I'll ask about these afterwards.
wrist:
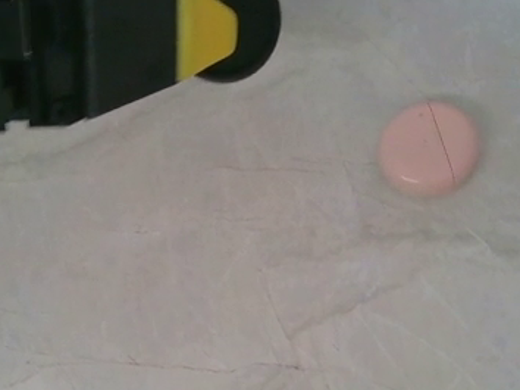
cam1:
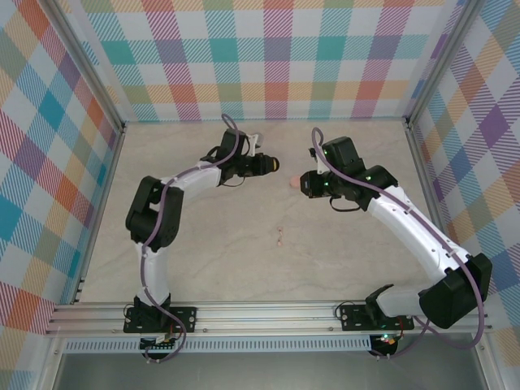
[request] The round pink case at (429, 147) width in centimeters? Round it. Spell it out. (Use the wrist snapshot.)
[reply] five centimetres
